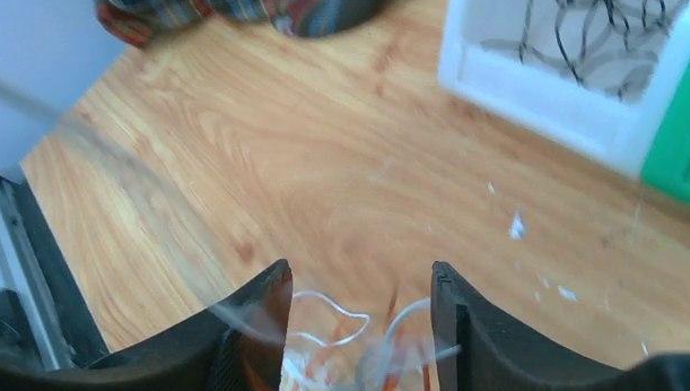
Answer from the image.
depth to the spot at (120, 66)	538 mm
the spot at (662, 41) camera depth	234 mm
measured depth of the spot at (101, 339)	358 mm
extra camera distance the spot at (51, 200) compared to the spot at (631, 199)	253 mm
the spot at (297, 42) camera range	407 mm
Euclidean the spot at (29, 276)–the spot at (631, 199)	469 mm
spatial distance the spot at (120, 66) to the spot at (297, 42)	239 mm
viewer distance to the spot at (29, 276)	439 mm
